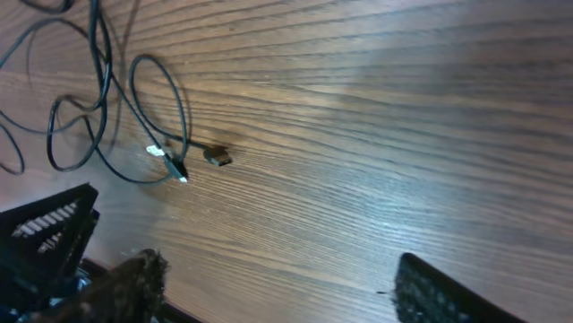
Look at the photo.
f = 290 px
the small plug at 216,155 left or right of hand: left
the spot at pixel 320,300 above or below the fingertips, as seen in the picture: below
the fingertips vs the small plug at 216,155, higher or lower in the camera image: lower
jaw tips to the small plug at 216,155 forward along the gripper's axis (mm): 141
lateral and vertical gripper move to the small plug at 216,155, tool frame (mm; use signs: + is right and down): -55, 22
